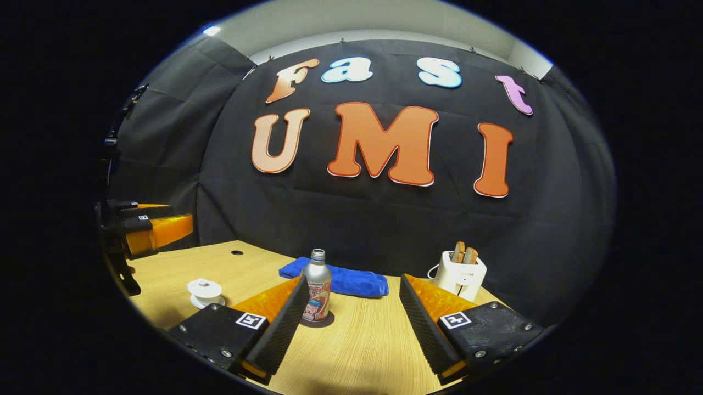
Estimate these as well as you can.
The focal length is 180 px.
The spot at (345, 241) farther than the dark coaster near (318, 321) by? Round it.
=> 29 cm
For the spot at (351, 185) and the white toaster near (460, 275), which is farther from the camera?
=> the spot at (351, 185)
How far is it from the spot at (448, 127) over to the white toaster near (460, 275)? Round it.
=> 54 cm
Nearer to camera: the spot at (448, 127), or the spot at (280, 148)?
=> the spot at (448, 127)
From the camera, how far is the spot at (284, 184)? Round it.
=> 65 cm
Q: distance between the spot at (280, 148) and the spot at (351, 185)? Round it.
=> 36 cm
